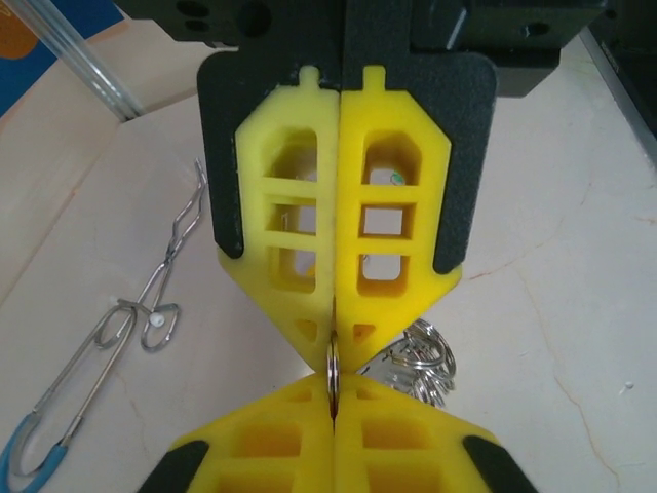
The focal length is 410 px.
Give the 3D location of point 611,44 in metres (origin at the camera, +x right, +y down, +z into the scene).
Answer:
(0.233, -0.166, 0.330)

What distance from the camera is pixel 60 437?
1.102ft

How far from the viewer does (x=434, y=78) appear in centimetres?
6.6

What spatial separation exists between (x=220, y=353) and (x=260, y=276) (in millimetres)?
259

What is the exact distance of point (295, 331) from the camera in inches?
3.48

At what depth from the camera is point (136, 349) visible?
36.2cm

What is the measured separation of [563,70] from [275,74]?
375 millimetres

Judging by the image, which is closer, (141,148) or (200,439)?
(200,439)

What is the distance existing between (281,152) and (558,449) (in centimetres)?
20.5

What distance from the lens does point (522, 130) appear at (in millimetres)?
329

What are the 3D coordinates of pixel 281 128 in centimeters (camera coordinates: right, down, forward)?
(-0.9, -2.1, 7.3)

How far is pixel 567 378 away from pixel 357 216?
0.647 ft

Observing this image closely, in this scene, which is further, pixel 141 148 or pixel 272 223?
pixel 141 148

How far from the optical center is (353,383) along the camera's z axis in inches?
3.33

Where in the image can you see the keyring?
(333, 368)

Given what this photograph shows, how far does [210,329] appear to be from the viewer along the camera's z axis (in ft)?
1.114

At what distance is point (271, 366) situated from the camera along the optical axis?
293 mm

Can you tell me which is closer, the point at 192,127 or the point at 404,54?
the point at 404,54
